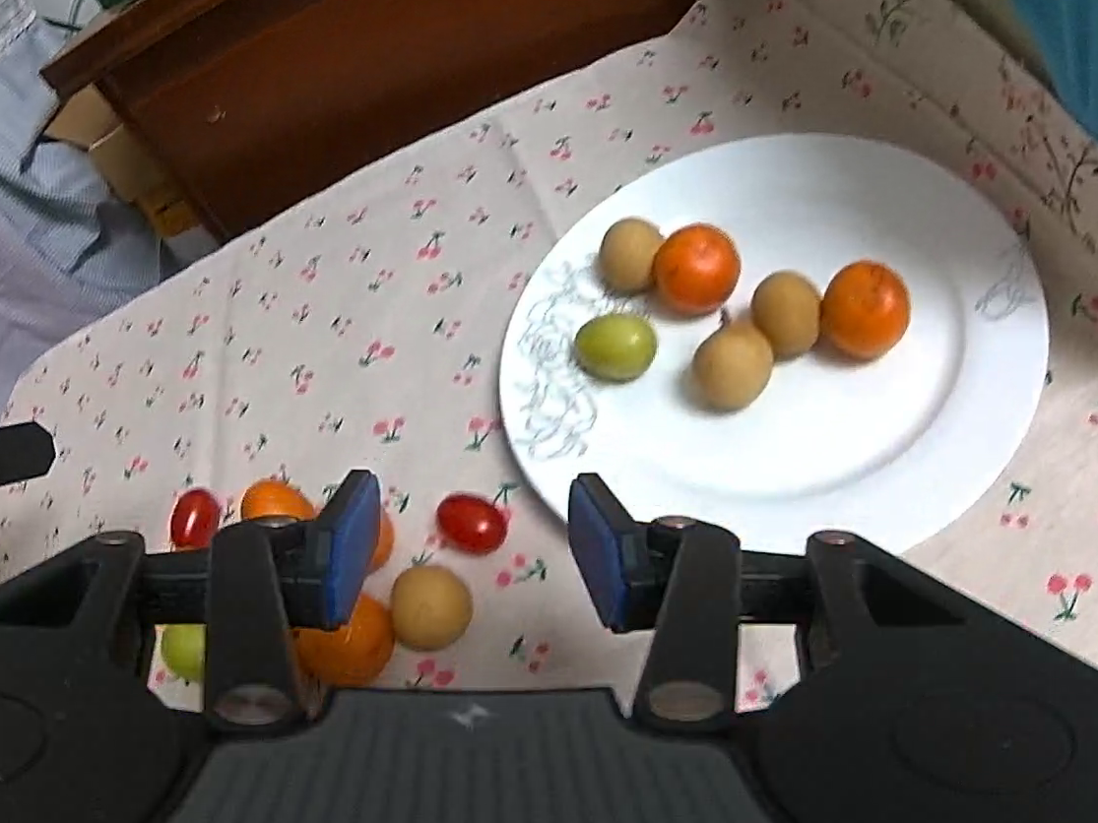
Question: If I tell someone standing where the camera is to look left of the green fruit at (616,345) to find the tan round fruit at (786,305), is that correct advice?
Answer: No

Question: Does the right side of the frame lie nearer to the white plate at (884,447) than the left side does?
Answer: Yes

Question: Measuring sideways from the tan round fruit at (786,305), which edge of the frame, left or right, could a ruler reach in the shortest distance?
Answer: Right

